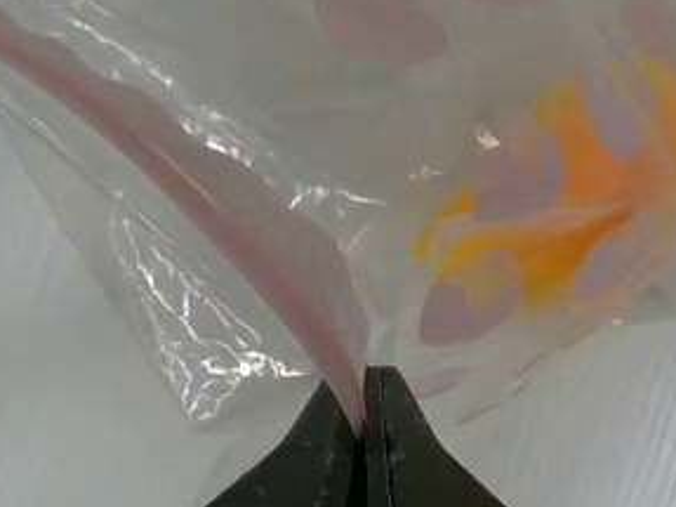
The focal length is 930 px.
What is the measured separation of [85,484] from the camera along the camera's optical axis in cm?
38.5

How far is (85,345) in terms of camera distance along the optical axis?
38.8cm

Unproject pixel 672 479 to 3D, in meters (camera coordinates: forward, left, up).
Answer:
(0.338, -0.125, -0.085)

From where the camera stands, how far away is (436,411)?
0.352 meters

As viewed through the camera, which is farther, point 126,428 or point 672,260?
point 126,428

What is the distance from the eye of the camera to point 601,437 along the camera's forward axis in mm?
344

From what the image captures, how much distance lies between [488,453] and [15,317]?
0.670 feet

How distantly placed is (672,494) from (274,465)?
0.279 m

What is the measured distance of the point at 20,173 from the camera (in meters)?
0.398

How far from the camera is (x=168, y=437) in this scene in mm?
379

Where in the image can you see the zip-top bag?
(222, 133)

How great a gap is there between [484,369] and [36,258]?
0.629ft

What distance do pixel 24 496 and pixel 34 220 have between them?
0.378ft

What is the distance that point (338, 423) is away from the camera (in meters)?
0.116

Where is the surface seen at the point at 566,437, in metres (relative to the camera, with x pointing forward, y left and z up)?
(0.346, -0.087, -0.070)

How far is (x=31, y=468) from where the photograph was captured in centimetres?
39.0
